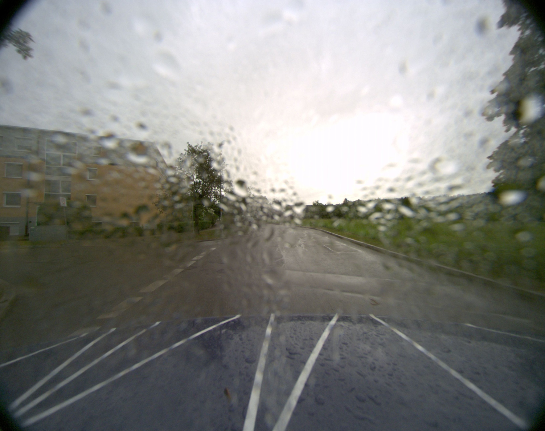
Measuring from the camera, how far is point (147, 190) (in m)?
21.0

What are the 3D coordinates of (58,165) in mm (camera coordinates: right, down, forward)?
(-23010, -5548, 20479)

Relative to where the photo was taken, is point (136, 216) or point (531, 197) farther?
point (136, 216)

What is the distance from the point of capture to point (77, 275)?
579cm

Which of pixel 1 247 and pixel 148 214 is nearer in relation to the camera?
pixel 1 247

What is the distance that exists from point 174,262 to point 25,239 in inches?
667

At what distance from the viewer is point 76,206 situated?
15.4 metres

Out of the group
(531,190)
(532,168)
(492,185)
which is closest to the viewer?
(531,190)

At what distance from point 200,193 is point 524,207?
1738cm

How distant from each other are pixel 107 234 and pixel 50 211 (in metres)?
4.13

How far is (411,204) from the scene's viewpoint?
66.4m

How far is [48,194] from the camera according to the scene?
19.1 metres

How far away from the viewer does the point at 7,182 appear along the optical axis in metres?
17.4

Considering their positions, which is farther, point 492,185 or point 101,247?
point 101,247

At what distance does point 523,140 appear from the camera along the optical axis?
4142 mm

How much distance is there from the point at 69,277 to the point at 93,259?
2.83m

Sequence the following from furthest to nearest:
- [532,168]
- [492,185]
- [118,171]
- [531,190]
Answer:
[118,171] → [492,185] → [532,168] → [531,190]

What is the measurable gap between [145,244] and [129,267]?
715 centimetres

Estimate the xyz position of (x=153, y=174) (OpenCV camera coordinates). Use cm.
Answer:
(-1333, -475, 2130)

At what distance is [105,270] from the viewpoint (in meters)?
6.27

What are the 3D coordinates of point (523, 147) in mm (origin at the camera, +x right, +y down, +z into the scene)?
(5410, -1523, 4145)

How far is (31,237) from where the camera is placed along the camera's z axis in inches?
565

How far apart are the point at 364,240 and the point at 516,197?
6.47 metres
